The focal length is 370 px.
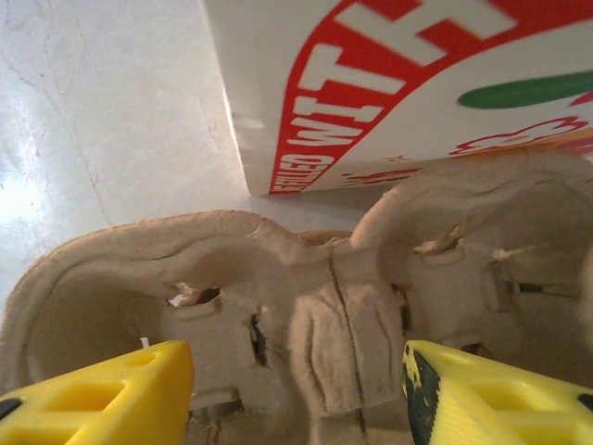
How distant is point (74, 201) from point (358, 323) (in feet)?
0.653

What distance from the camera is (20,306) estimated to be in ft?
0.343

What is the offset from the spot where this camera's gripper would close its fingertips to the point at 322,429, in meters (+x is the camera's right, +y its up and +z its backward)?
(0.009, -0.032, -0.025)

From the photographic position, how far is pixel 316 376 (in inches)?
4.48

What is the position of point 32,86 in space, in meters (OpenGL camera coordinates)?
(-0.163, 0.086, -0.227)

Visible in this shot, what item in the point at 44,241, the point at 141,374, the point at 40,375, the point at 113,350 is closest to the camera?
the point at 141,374

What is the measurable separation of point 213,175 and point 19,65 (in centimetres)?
13.9

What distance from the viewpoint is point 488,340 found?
0.496ft

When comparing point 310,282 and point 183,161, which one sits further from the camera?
point 183,161

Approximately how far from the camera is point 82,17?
231 millimetres

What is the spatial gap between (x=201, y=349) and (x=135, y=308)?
2.9cm

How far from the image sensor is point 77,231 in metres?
0.226

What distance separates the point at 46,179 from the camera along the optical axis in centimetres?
22.5

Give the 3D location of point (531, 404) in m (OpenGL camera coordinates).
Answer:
(0.044, -0.033, -0.066)

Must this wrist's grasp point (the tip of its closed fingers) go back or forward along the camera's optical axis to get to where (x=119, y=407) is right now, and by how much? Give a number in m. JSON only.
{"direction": "back", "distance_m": 0.032}

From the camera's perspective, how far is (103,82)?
23.1cm

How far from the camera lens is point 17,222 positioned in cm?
22.3

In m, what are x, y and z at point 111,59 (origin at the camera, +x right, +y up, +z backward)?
(-0.116, 0.105, -0.232)

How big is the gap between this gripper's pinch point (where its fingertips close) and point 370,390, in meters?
0.033

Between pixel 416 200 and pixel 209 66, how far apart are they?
181 mm

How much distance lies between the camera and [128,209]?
0.752 ft

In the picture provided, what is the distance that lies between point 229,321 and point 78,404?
6.9 centimetres

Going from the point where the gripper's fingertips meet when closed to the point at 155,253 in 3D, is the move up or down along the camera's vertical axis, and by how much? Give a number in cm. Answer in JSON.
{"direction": "up", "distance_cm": 2.6}

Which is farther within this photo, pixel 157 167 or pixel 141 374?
pixel 157 167

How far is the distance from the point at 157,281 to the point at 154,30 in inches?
7.61

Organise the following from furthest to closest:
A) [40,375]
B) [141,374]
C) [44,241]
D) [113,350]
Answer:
[44,241]
[113,350]
[40,375]
[141,374]
